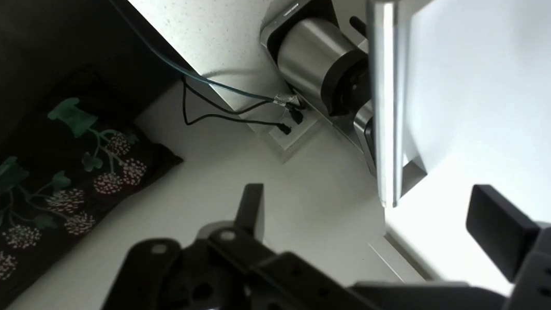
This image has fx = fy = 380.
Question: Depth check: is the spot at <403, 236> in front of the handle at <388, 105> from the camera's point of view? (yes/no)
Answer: no

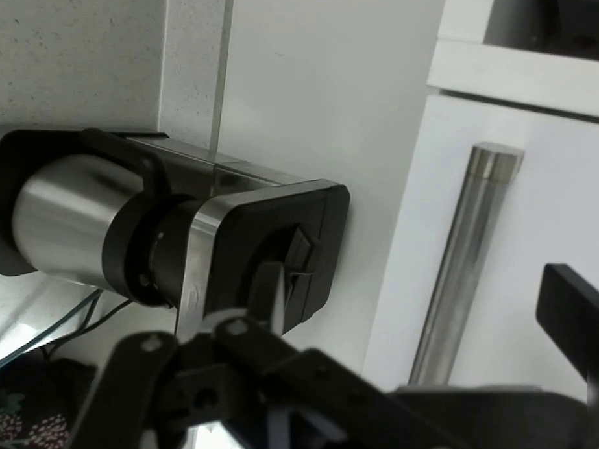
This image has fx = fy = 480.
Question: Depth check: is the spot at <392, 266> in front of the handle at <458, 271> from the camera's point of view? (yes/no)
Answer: no

